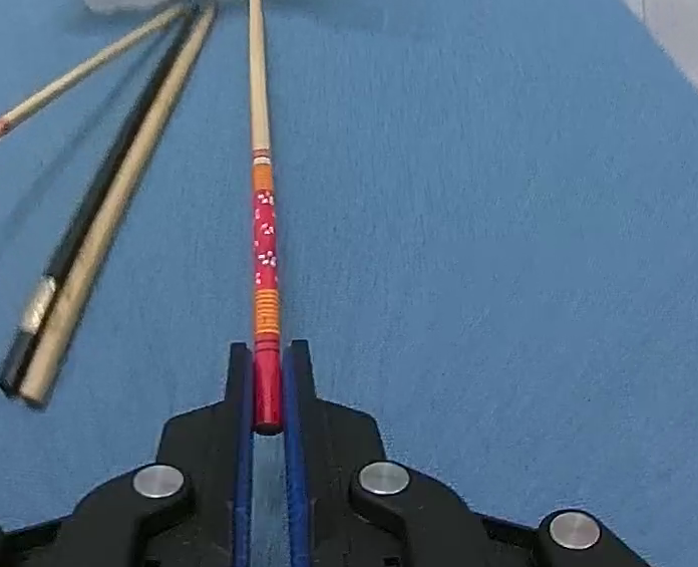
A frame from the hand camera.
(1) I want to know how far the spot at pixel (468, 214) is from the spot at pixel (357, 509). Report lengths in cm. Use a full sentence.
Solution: The 3D distance between the spot at pixel (468, 214) and the spot at pixel (357, 509) comes to 13.4 cm.
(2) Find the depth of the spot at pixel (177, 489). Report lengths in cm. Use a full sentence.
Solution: Looking through the camera, the spot at pixel (177, 489) is about 7.7 cm away.
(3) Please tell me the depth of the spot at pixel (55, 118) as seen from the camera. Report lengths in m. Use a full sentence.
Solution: The spot at pixel (55, 118) lies at roughly 0.254 m from the camera.
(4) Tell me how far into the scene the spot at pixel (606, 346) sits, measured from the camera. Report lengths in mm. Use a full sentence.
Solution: The distance between the lens and the spot at pixel (606, 346) is 161 mm.
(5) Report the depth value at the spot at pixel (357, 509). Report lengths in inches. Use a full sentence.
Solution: Along the camera's viewing axis, the spot at pixel (357, 509) is 3.1 in out.
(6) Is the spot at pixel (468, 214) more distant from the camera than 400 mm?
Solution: No
